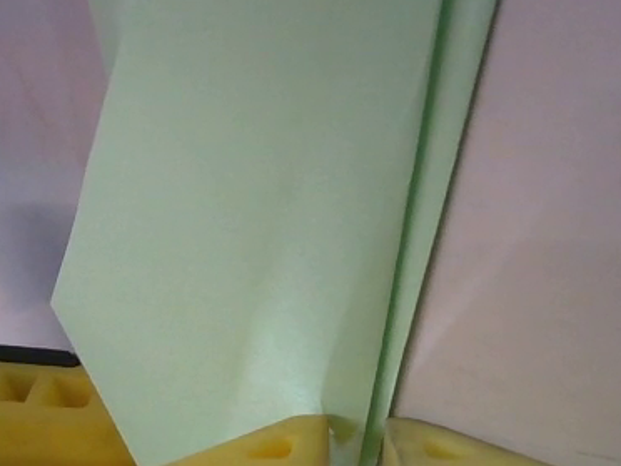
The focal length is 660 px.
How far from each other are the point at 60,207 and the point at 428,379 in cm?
10.7

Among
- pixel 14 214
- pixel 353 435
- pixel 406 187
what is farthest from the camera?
pixel 14 214

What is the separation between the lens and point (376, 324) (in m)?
0.082

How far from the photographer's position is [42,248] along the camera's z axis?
17.6 cm

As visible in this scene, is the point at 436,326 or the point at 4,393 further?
the point at 4,393

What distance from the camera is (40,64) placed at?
0.135m

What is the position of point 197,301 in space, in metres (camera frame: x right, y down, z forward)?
(-0.019, 0.012, 0.114)

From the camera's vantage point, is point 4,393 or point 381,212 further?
point 4,393

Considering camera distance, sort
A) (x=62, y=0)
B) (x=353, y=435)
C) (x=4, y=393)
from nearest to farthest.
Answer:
(x=353, y=435) → (x=62, y=0) → (x=4, y=393)

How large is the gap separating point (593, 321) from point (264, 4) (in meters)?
0.051

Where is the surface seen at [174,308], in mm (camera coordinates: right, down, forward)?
(-25, 14, 122)

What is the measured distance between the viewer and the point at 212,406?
0.407 feet

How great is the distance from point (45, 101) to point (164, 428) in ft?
0.238

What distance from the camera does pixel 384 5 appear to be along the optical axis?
0.210 ft

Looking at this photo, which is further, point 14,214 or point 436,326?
point 14,214

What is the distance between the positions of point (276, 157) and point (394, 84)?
0.075 feet

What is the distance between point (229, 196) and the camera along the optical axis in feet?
0.313

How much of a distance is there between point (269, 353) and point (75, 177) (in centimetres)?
6.7

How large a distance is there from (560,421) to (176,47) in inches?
2.73

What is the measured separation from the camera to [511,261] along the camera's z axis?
0.065 m

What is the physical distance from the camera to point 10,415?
0.466 feet

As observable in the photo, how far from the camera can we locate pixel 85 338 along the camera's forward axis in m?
0.152

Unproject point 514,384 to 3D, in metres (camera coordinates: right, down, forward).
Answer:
(0.022, 0.017, 0.070)
